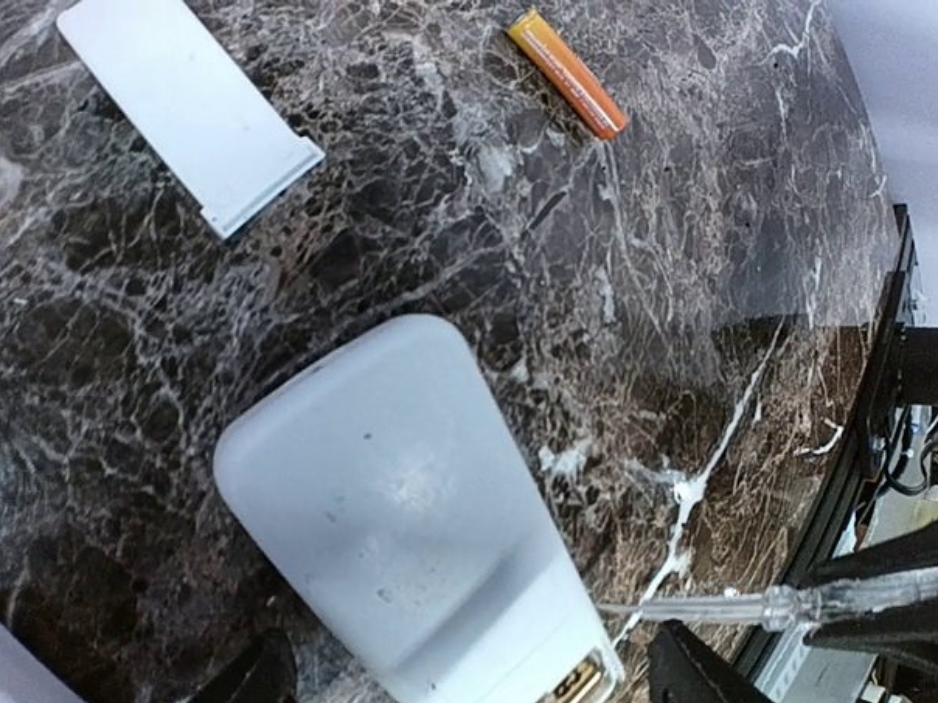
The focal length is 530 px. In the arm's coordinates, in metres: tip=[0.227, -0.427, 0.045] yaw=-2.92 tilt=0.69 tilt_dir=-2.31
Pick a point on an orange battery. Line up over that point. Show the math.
Orange battery: pixel (535, 38)
Going straight down, the gripper lands at: (443, 632)
Gap right in the picture ~ 0.034 m
Gap up in the picture ~ 0.141 m
Picture right, in the arm's axes = (cos(yaw), sin(yaw)) = (cos(-2.92), sin(-2.92)) = (-0.976, -0.220)
Picture up, in the arm's axes = (-sin(yaw), cos(yaw)) = (0.220, -0.976)
Move = gap right * picture right + gap up * picture up = 0.034 * (-0.976, -0.220) + 0.141 * (0.220, -0.976) = (-0.002, -0.145) m
Goal = tip + move = (0.227, -0.427) + (-0.002, -0.145) = (0.225, -0.572) m
Distance to move = sqrt((-0.002)**2 + (-0.145)**2) = 0.145 m
Lined up already (within 0.02 m)? 0.145 >= 0.02, so no
